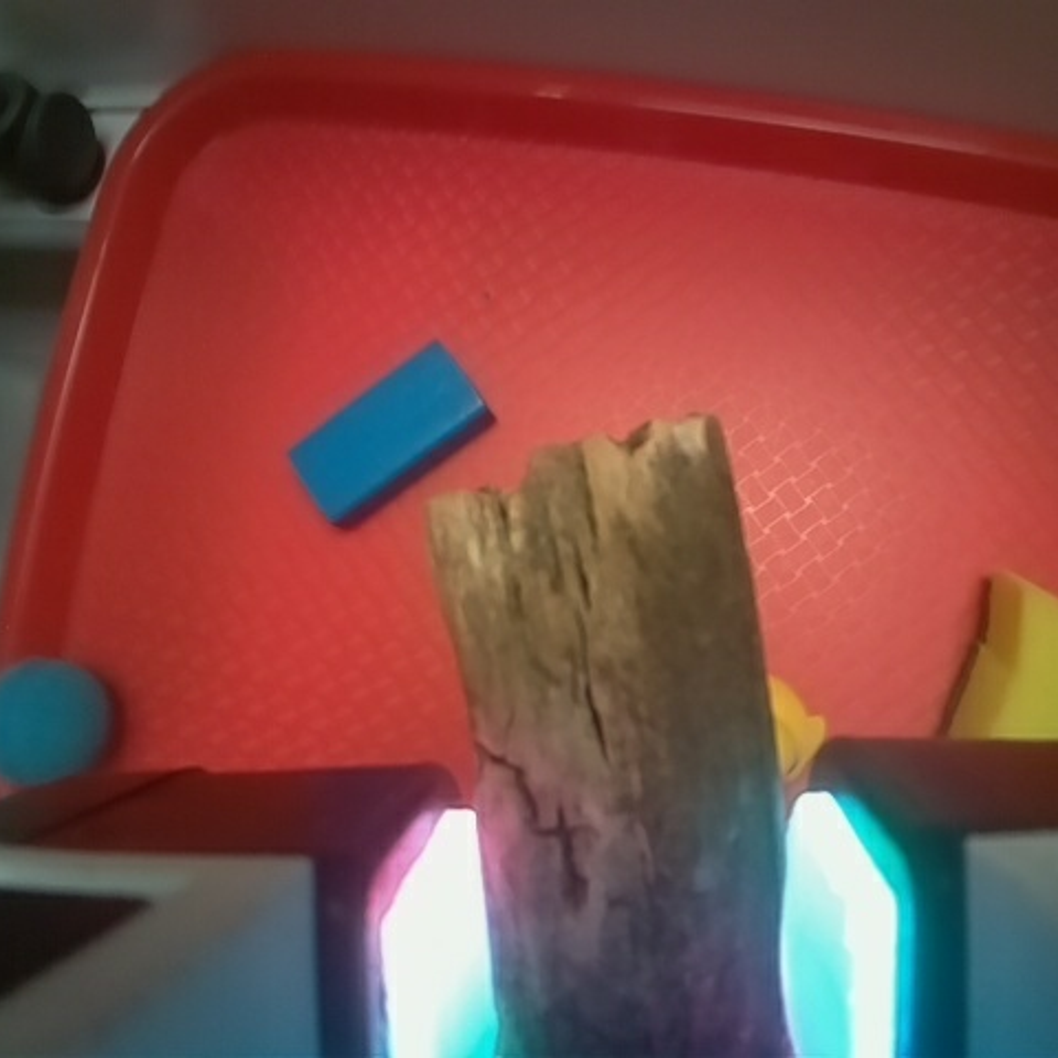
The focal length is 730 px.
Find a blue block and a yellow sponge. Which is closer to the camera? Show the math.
Blue block: pixel (391, 435), depth: about 22.9 cm
Yellow sponge: pixel (1052, 662), depth: about 18.6 cm
Compare the depths: 18.6 < 22.9
Closer: yellow sponge
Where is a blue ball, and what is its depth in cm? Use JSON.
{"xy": [42, 721], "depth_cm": 22.2}
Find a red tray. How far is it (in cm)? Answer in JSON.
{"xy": [600, 100], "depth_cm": 23.6}
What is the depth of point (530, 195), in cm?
24.4
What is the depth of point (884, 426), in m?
0.230
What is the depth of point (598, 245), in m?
0.241
